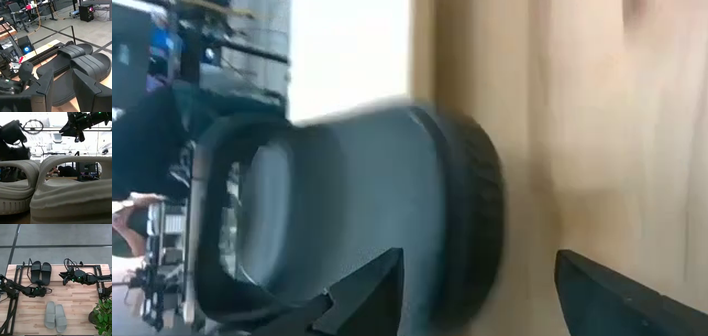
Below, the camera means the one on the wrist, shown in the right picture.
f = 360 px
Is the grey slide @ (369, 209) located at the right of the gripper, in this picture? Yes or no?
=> No
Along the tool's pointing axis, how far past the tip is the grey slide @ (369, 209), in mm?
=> ~28 millimeters
